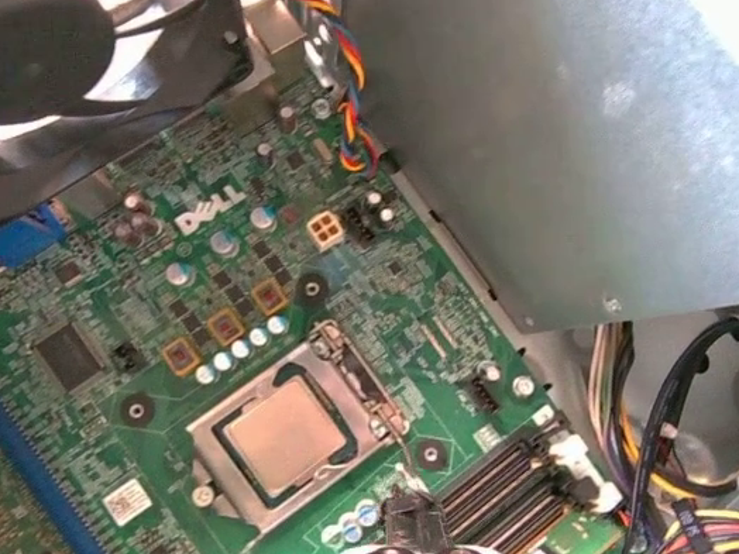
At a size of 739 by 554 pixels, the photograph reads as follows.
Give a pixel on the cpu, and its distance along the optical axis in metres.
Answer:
(285, 437), 0.195 metres

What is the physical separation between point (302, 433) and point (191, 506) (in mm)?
47

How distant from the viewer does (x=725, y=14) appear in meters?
0.080

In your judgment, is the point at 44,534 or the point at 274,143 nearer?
the point at 44,534

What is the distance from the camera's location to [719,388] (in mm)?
232

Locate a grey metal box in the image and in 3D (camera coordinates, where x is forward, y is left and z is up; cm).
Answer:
(567, 120), at (12.1, -4.3, 3.4)

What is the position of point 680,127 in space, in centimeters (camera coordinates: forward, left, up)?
(9.5, -5.4, 2.6)

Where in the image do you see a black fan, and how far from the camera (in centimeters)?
(33,34), 10.8 centimeters

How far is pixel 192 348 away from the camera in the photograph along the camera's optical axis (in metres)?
0.198

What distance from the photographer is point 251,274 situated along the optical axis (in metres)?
0.209

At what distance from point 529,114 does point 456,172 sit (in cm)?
5.7

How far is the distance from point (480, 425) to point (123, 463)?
13.0 centimetres

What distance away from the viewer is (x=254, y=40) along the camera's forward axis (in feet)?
0.639

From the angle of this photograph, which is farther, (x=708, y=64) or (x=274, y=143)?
(x=274, y=143)

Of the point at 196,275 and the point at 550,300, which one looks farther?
the point at 196,275

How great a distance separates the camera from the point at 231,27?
0.147 m

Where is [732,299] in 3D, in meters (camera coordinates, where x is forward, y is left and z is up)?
(0.109, -0.073, -0.004)

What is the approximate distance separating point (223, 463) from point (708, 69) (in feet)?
0.588

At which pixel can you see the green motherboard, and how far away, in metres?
(102,316), 0.203 metres

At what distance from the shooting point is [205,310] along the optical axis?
206 mm

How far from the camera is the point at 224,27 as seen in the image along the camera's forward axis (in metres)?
0.147
